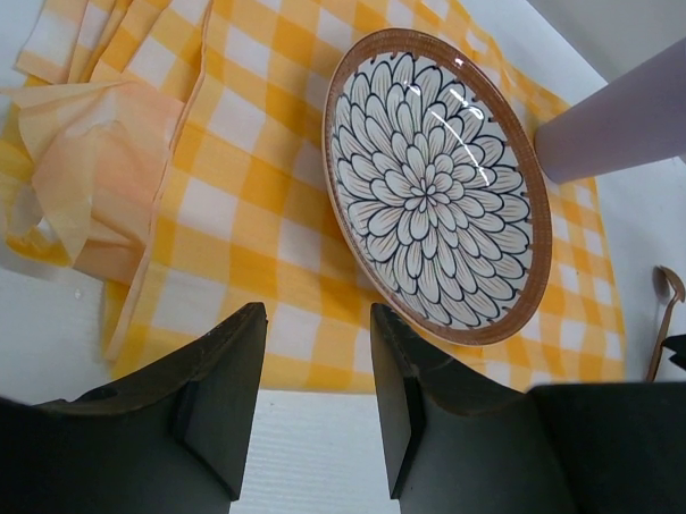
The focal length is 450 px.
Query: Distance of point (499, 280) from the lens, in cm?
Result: 31.4 centimeters, roughly.
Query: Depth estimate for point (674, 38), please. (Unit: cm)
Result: Estimated at 54.1 centimeters.
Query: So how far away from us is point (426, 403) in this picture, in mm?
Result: Roughly 68 millimeters.
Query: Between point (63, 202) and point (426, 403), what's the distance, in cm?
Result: Close to 15.4 centimeters.
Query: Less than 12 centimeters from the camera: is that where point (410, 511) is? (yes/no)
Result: yes
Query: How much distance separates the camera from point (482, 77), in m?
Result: About 0.327 meters from the camera.
